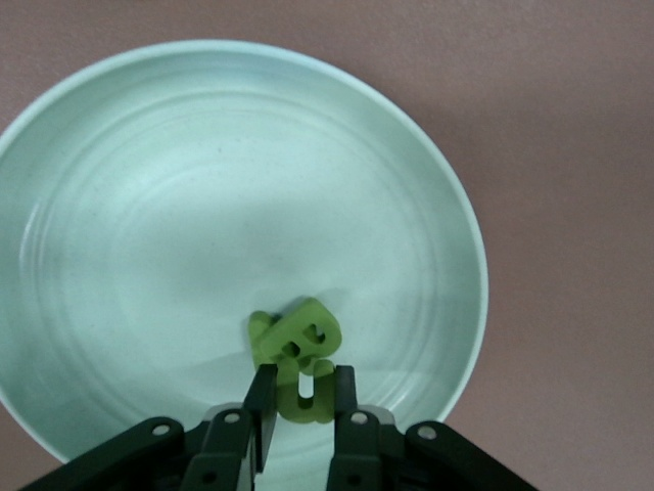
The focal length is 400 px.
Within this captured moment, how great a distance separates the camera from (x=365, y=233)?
0.546 ft

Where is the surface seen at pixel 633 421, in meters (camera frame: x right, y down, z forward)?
(0.161, 0.092, 0.209)

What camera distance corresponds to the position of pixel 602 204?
0.172 meters

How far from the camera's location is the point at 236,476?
86 mm

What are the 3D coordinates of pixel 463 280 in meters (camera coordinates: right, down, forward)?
(0.053, 0.012, 0.158)

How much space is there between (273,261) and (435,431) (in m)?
0.092

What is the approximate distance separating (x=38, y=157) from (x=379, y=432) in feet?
0.483

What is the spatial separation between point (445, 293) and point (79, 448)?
0.170m

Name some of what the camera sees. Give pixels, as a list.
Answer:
- green U-shaped letter (305,395)

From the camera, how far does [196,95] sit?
0.466 ft

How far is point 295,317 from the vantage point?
16.0cm

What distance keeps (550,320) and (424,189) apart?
0.096 meters

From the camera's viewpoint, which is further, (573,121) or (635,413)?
(635,413)

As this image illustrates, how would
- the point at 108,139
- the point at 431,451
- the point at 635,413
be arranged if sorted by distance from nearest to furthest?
the point at 431,451 < the point at 108,139 < the point at 635,413

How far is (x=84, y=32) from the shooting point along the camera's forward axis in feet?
0.468

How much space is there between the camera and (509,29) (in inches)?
5.87

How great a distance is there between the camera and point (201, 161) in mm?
155

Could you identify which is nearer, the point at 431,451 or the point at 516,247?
the point at 431,451
